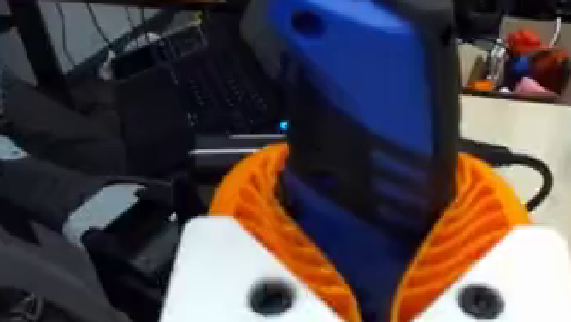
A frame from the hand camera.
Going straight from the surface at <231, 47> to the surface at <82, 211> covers 640 millimeters.
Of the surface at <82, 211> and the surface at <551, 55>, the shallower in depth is the surface at <82, 211>.
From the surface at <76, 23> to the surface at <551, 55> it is 2301 millimeters.
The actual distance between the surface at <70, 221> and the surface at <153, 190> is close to 55 millimeters.
